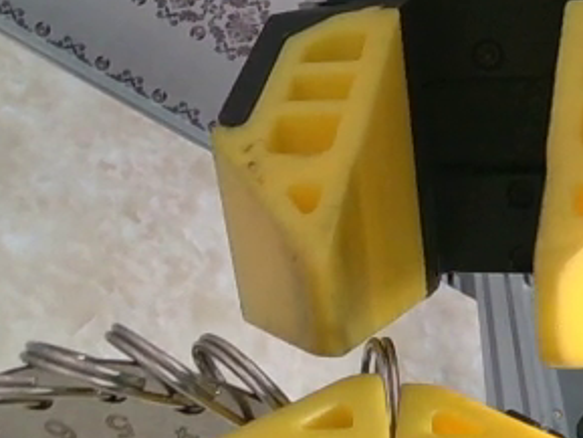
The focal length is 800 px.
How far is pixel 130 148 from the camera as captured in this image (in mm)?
636

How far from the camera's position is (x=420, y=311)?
0.69 metres

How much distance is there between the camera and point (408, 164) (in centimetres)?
14.3

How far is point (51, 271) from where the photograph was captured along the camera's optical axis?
0.52 m

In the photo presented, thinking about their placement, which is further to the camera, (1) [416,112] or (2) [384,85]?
(1) [416,112]

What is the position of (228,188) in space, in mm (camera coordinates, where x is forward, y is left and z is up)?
(122, 9, 5)

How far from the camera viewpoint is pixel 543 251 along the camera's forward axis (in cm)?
8.9

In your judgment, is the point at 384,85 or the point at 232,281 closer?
the point at 384,85

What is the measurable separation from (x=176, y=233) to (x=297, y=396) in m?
0.15

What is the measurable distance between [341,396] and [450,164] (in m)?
0.09

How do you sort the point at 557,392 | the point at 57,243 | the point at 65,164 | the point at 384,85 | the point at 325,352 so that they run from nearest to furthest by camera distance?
the point at 325,352, the point at 384,85, the point at 57,243, the point at 65,164, the point at 557,392

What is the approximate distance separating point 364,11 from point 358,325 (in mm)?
60

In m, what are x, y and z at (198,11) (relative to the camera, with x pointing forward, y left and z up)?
(0.710, 0.082, 0.186)

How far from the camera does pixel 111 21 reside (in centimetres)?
72.8

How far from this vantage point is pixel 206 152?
686mm

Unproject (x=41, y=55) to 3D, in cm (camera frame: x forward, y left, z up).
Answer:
(66.7, 20.3, 13.5)

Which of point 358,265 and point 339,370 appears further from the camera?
point 339,370

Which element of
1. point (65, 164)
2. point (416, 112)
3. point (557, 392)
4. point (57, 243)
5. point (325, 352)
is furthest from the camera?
point (557, 392)

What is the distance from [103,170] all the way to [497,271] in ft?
1.54

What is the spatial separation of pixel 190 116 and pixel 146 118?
10.8cm

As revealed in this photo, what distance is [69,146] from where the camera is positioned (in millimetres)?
602

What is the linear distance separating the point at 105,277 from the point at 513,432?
0.48 metres

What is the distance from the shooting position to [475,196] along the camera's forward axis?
168mm
